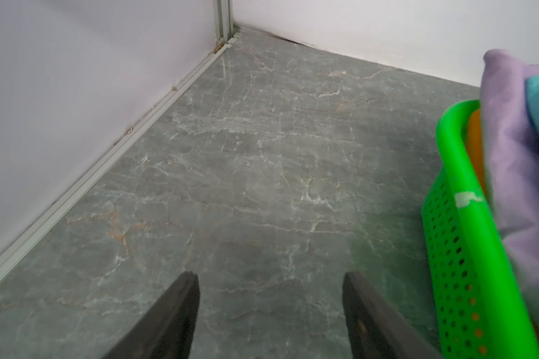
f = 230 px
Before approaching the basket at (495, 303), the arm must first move ten centimetres to the right and one centimetre down.
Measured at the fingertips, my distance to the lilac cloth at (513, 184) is fifteen centimetres.
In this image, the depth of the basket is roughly ten centimetres.
